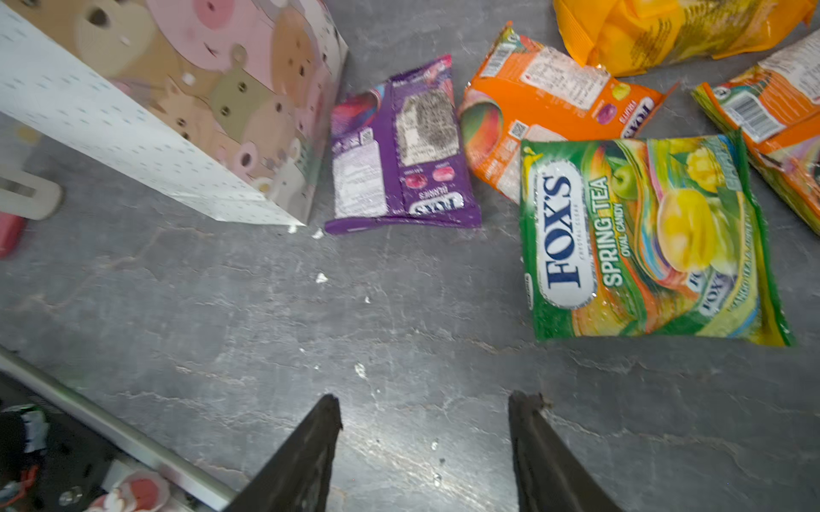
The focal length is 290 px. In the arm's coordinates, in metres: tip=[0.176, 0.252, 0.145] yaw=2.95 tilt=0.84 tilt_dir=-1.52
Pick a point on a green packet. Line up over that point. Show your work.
Green packet: at (645, 225)
Spot straight below the gripper: (464, 378)
Offset right in the image ≈ 0.126 m
Offset up in the image ≈ 0.090 m
Image right, in the arm's axes = (cos(yaw), sin(yaw)) = (cos(2.95), sin(2.95)) = (-0.982, 0.190)
Image up, in the arm's axes = (-sin(yaw), cos(yaw)) = (-0.190, -0.982)
Move = offset right × image right + offset up × image up = 0.126 × (-0.982, 0.190) + 0.090 × (-0.190, -0.982) = (-0.141, -0.064) m
New position = tip + move = (0.176, 0.252) + (-0.141, -0.064) = (0.035, 0.188) m
Length of the move = √((-0.141)² + (-0.064)²) = 0.155 m
Lined up already (within 0.02 m)? 0.155 ≥ 0.02, so no
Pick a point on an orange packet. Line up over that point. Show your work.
Orange packet: at (536, 98)
Spot straight below the gripper: (464, 378)
Offset right in the image ≈ 0.073 m
Offset up in the image ≈ 0.196 m
Image right, in the arm's axes = (cos(yaw), sin(yaw)) = (cos(2.95), sin(2.95)) = (-0.982, 0.190)
Image up, in the arm's axes = (-sin(yaw), cos(yaw)) = (-0.190, -0.982)
Move = offset right × image right + offset up × image up = 0.073 × (-0.982, 0.190) + 0.196 × (-0.190, -0.982) = (-0.109, -0.179) m
New position = tip + move = (0.176, 0.252) + (-0.109, -0.179) = (0.067, 0.073) m
Length of the move = √((-0.109)² + (-0.179)²) = 0.210 m
Lined up already (within 0.02 m)? 0.210 ≥ 0.02, so no
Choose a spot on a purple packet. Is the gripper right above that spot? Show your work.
Purple packet: at (399, 164)
Spot straight below the gripper: (464, 378)
Offset right in the image ≈ -0.040 m
Offset up in the image ≈ 0.157 m
Image right, in the arm's axes = (cos(yaw), sin(yaw)) = (cos(2.95), sin(2.95)) = (-0.982, 0.190)
Image up, in the arm's axes = (-sin(yaw), cos(yaw)) = (-0.190, -0.982)
Move = offset right × image right + offset up × image up = -0.040 × (-0.982, 0.190) + 0.157 × (-0.190, -0.982) = (0.009, -0.162) m
New position = tip + move = (0.176, 0.252) + (0.009, -0.162) = (0.185, 0.090) m
Length of the move = √(0.009² + (-0.162)²) = 0.162 m
Lined up (within 0.02 m)? 0.162 ≥ 0.02, so no
